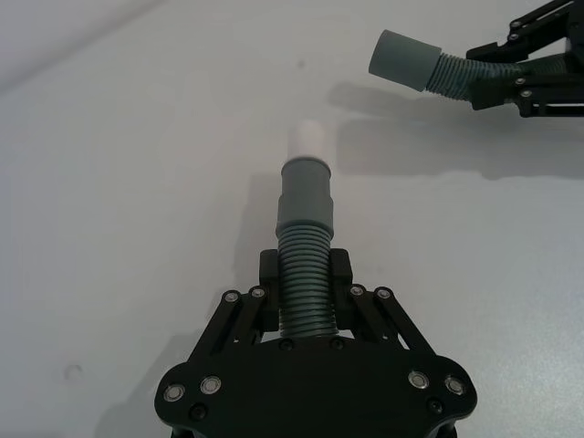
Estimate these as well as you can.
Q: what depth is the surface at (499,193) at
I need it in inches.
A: 7.7 inches.
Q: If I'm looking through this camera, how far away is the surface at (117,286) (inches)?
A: 5.5 inches.
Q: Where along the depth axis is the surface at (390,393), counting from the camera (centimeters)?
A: 8.7 centimeters.
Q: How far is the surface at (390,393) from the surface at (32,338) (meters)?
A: 0.125 meters.
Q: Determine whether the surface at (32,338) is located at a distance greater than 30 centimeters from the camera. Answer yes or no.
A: No.
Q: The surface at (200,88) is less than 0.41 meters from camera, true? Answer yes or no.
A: Yes.
